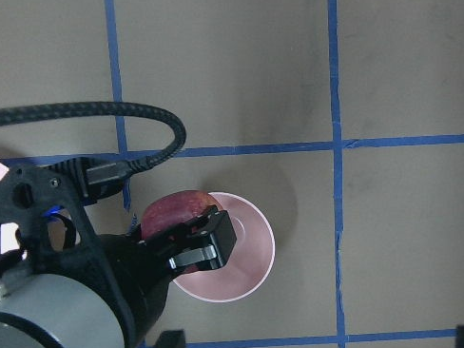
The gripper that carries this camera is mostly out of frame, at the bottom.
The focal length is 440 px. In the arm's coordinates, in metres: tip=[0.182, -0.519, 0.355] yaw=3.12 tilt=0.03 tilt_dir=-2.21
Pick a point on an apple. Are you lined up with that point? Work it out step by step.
Apple: at (179, 206)
Where the gripper would land: (291, 201)
Offset right in the image ~ -0.089 m
Offset up in the image ~ 0.023 m
Image right, in the arm's axes = (cos(yaw), sin(yaw)) = (cos(3.12), sin(3.12)) = (-1.000, 0.022)
Image up, in the arm's axes = (-sin(yaw), cos(yaw)) = (-0.022, -1.000)
Move = offset right * image right + offset up * image up = -0.089 * (-1.000, 0.022) + 0.023 * (-0.022, -1.000) = (0.088, -0.025) m
New position = tip + move = (0.182, -0.519) + (0.088, -0.025) = (0.270, -0.544) m
Length of the move = sqrt(0.088**2 + (-0.025)**2) = 0.091 m
Lined up (within 0.02 m)? 0.091 >= 0.02, so no
